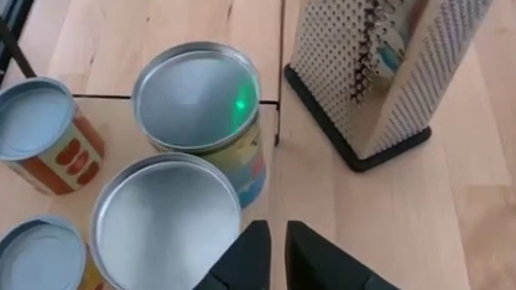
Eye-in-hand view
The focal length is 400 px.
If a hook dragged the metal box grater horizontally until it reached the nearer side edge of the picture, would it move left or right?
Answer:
right
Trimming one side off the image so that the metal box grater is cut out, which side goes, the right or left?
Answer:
right
